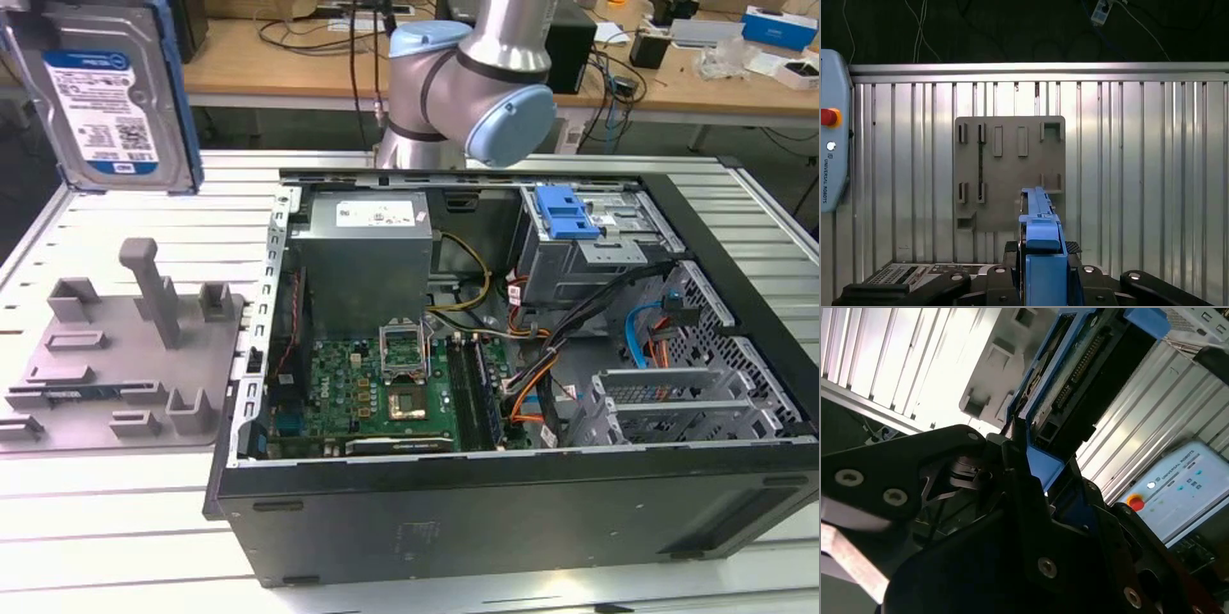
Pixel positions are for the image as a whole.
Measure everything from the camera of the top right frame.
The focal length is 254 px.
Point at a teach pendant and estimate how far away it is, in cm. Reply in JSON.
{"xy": [830, 128], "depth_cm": 45.2}
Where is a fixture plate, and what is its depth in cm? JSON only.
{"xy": [1009, 172], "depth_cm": 47.8}
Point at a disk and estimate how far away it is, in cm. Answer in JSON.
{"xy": [1040, 236], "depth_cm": 13.4}
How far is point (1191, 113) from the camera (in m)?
0.481
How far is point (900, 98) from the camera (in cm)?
49.0
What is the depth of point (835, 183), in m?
0.455
